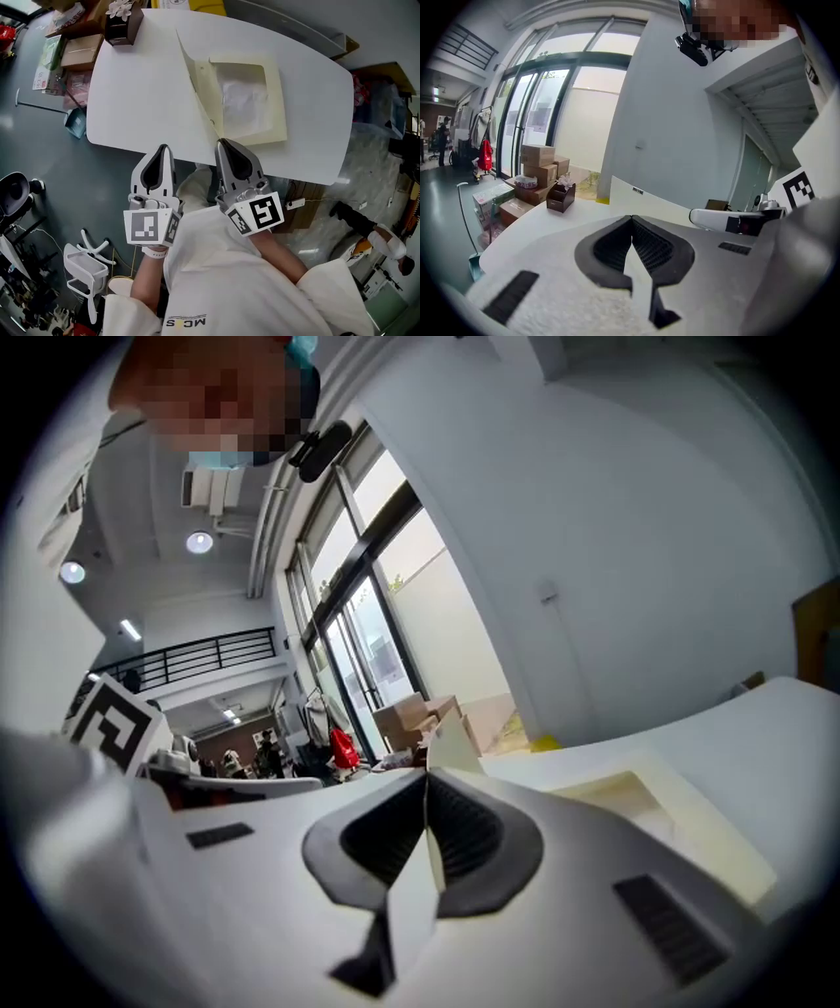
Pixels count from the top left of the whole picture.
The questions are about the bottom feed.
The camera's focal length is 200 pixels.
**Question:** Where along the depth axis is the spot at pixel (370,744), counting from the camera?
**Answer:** 291 centimeters or so.

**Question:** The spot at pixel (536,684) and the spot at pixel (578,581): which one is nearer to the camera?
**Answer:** I'd say the spot at pixel (578,581).

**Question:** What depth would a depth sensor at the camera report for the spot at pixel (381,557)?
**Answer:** 191 centimeters from the camera.

